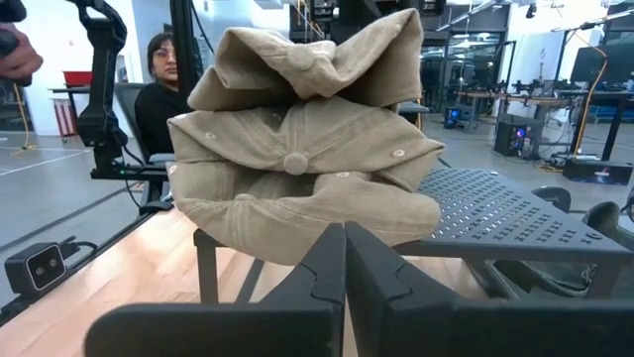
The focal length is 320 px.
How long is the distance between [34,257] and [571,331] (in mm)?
495

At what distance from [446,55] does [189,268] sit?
5293 millimetres

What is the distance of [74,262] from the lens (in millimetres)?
447

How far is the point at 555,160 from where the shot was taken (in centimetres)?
358.1

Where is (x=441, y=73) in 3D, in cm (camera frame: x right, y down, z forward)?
(191.1, -163.7, 493.9)

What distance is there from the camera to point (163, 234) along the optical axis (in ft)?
1.752

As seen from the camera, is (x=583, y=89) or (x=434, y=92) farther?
(x=434, y=92)

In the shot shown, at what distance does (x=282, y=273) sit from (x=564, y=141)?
14.650 ft

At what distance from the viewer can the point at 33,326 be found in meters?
0.336

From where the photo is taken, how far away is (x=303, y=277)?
67 mm

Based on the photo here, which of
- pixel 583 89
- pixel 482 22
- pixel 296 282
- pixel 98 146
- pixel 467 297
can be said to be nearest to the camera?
pixel 296 282

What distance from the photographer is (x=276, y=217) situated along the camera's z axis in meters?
0.190

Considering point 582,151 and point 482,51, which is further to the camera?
point 482,51

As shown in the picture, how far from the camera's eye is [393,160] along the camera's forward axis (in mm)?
214

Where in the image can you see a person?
(163,90)

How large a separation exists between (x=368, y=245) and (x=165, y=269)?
427 mm

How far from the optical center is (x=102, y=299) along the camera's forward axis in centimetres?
37.6

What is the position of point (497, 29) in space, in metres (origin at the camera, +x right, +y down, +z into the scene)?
(2.604, -2.175, 4.596)

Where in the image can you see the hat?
[342, 205]
